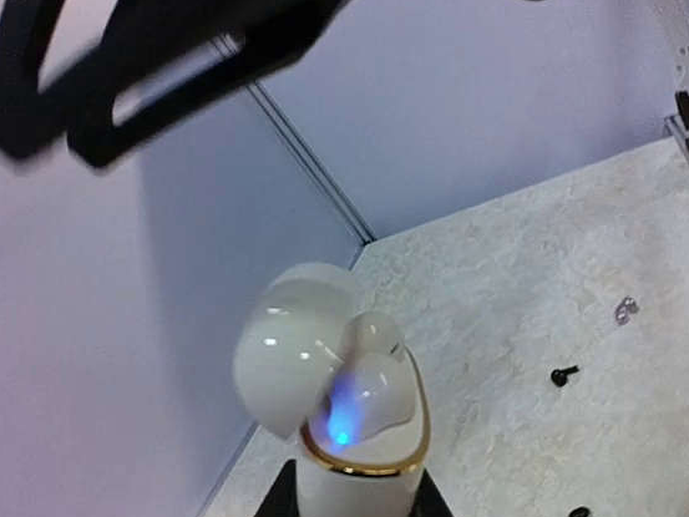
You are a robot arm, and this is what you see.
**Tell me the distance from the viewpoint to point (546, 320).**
Depth: 46.6 cm.

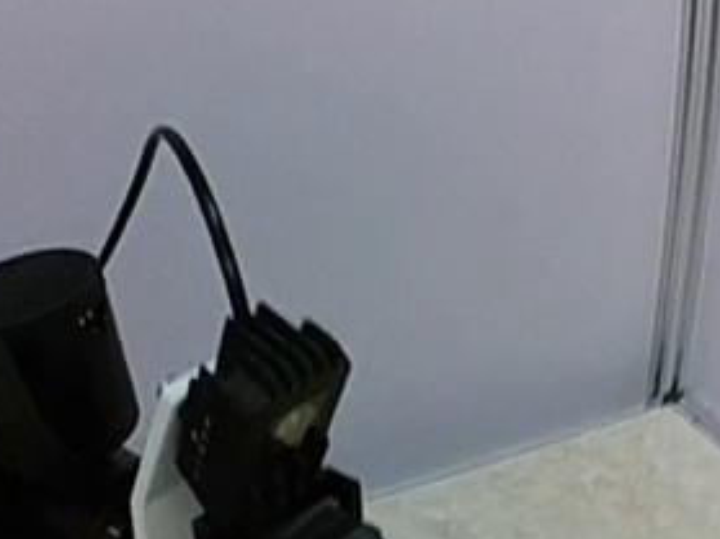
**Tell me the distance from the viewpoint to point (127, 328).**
Depth: 68.0 cm.

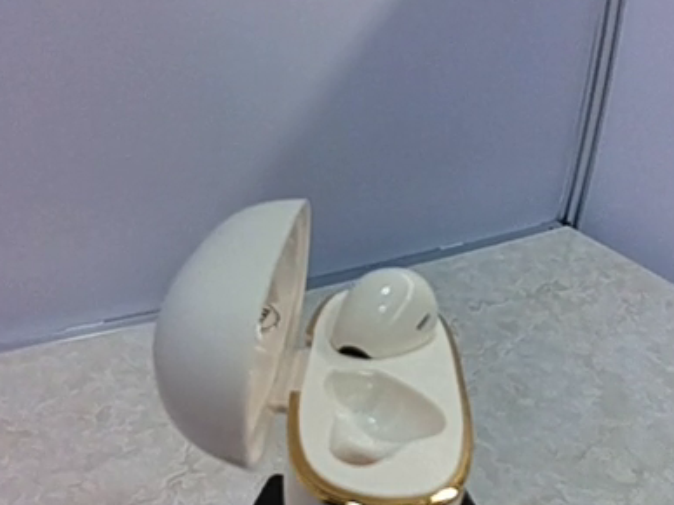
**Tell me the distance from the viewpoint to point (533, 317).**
Depth: 69.6 cm.

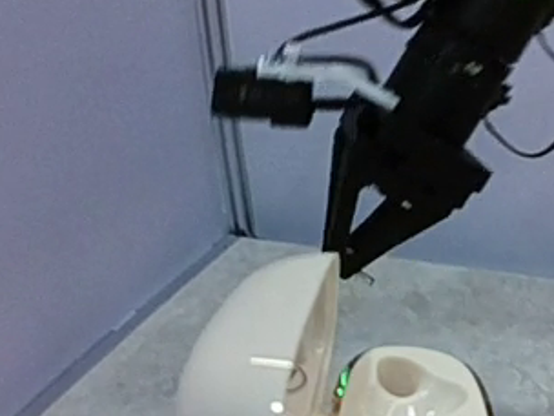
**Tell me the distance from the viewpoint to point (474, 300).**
Depth: 69.0 cm.

